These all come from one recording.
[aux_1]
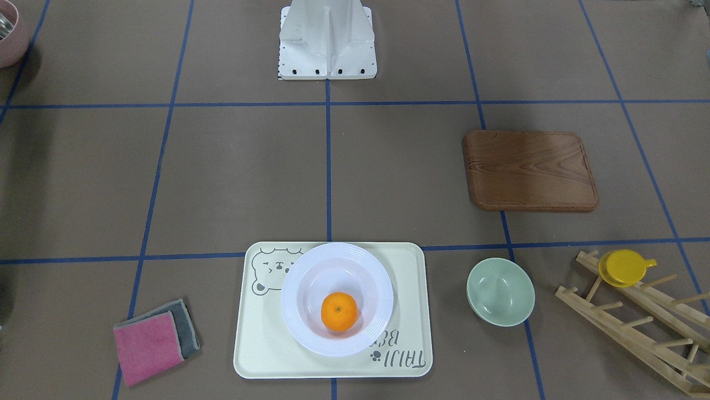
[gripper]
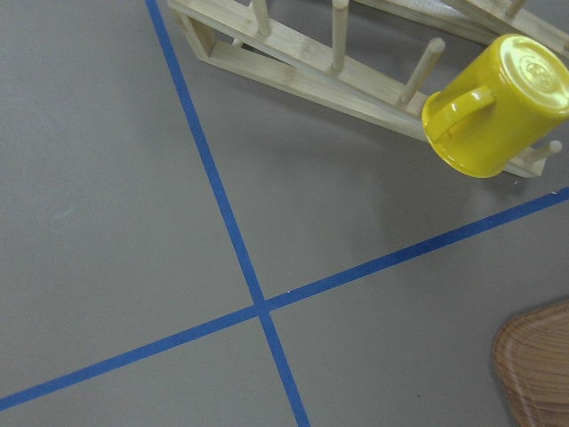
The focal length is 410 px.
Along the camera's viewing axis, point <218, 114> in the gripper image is 37.6 cm out.
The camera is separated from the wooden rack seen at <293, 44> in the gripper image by 29.9 cm.
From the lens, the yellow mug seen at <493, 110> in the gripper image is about 25.2 cm away.
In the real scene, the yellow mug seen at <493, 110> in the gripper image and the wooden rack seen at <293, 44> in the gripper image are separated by 14.3 cm, point to point.
